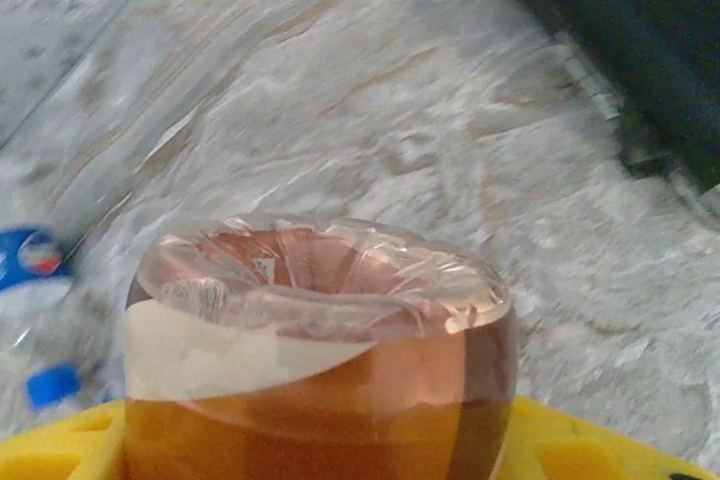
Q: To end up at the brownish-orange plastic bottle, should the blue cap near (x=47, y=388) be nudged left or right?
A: right
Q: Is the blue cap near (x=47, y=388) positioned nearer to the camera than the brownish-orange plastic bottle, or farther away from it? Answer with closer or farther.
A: farther
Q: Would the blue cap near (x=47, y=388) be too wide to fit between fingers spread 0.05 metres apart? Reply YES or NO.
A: NO
